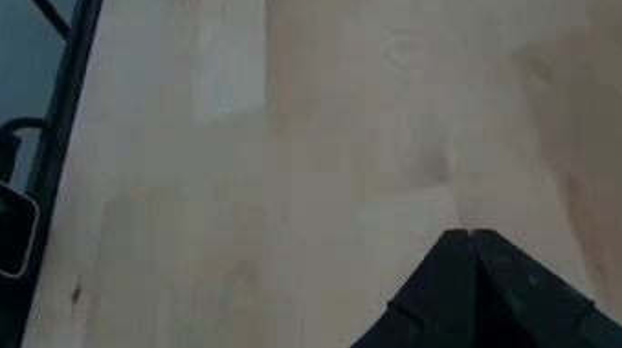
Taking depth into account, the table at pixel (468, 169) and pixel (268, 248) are 4 inches apart.
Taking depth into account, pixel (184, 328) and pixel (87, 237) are 3 inches apart.
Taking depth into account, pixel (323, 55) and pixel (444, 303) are 11 inches apart.
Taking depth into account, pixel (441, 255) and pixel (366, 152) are 8 inches apart.
